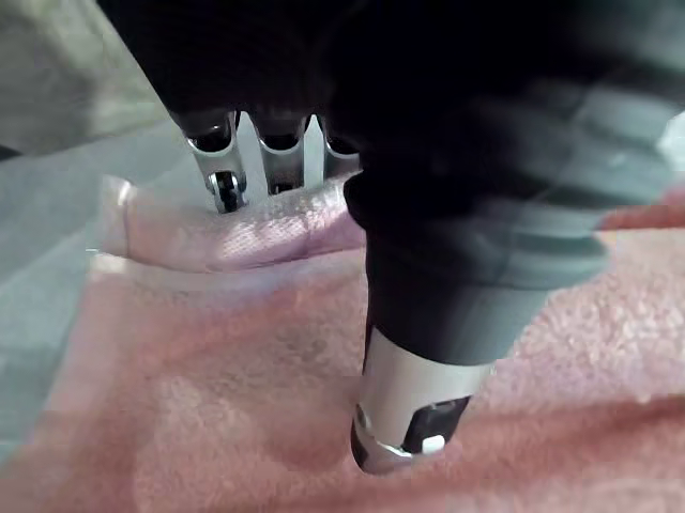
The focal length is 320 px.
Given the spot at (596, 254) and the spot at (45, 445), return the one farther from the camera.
The spot at (45, 445).
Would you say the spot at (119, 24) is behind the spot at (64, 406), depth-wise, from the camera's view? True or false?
False.
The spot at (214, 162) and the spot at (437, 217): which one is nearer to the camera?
The spot at (437, 217).
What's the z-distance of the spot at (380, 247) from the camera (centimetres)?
6.3 centimeters.
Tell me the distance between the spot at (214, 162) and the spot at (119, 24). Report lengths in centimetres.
5.8 centimeters.
